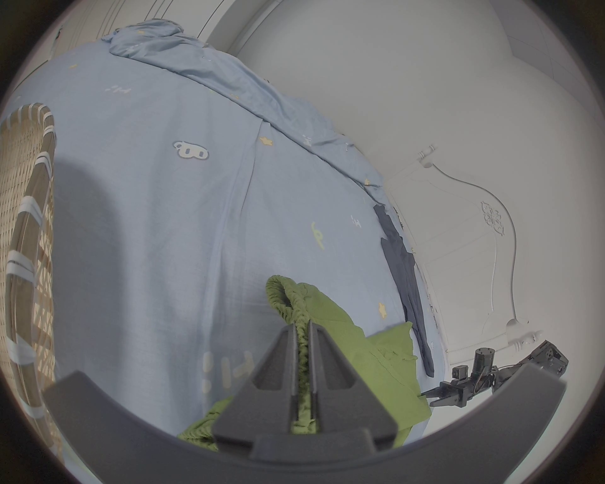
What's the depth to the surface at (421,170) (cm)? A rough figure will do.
100 cm, roughly.

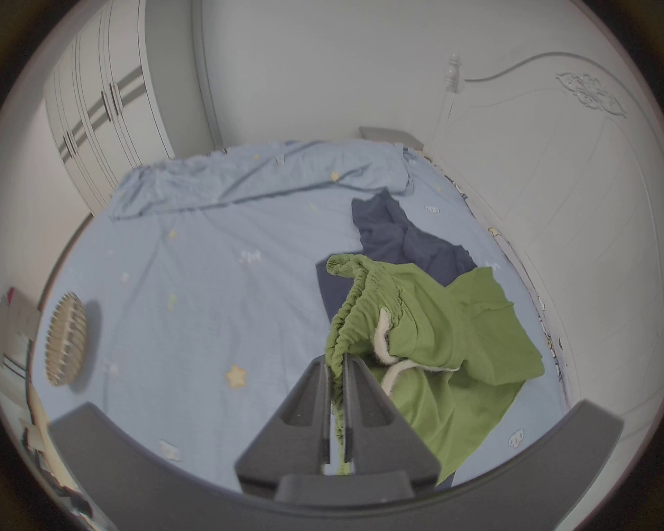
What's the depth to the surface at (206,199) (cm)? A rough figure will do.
48 cm, roughly.

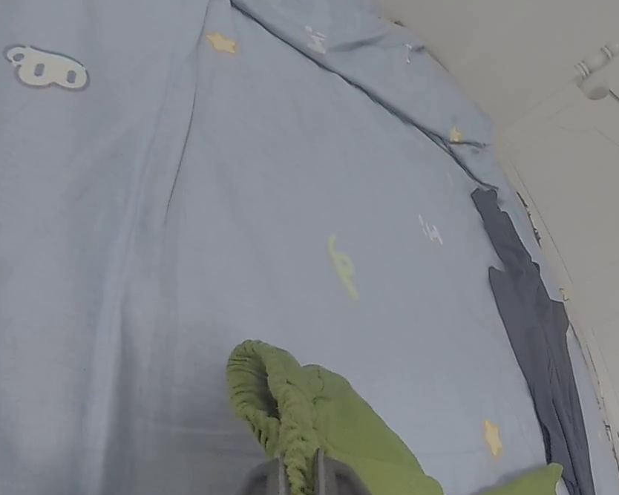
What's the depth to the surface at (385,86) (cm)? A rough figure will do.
56 cm, roughly.

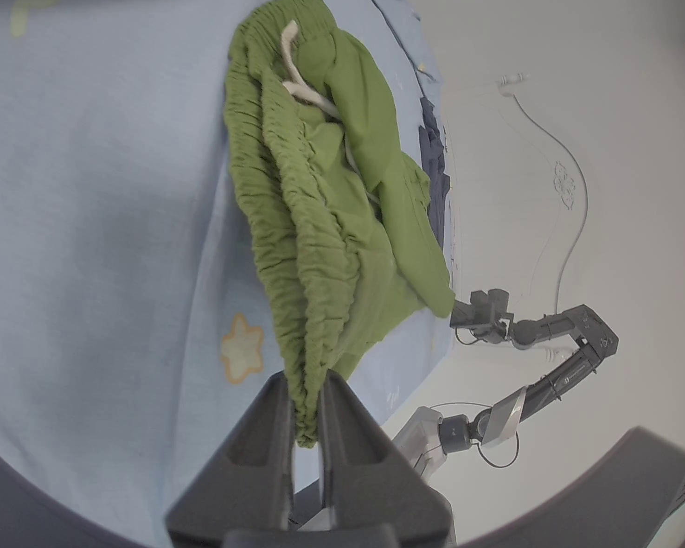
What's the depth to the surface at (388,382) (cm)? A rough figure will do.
33 cm, roughly.

